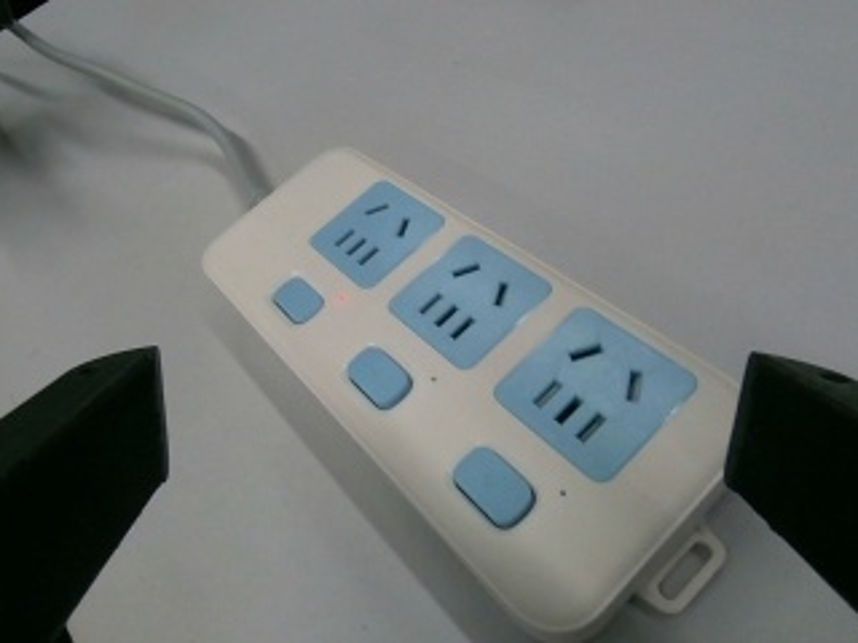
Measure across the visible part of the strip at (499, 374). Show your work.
Actual span ≈ 17.4 cm
Edge pixels: (300, 171), (704, 582)
Span in the image = sqrt((704 - 300)^2 + (582 - 171)^2) = 576 px
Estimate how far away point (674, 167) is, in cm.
20.0
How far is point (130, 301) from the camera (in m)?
0.25
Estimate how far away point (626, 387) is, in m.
0.13
